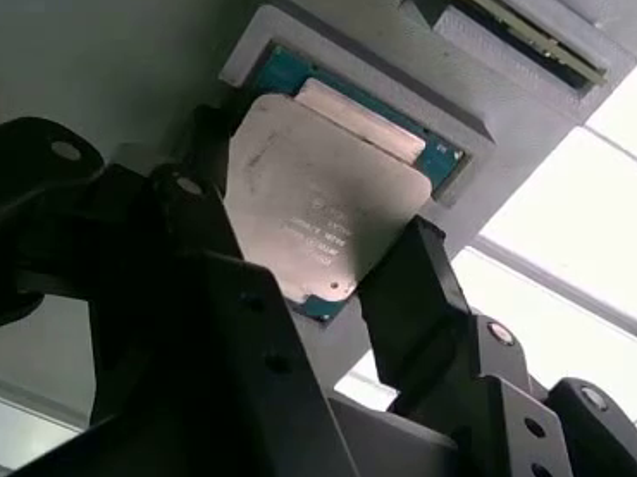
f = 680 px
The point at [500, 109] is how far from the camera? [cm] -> 15.2
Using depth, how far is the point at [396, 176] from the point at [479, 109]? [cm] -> 2.5
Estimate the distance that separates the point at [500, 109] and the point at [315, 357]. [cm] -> 8.2
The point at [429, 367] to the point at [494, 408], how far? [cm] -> 3.0
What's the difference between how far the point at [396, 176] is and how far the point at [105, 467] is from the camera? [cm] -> 7.8
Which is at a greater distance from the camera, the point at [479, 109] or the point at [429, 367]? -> point at [479, 109]
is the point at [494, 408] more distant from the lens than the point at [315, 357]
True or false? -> False
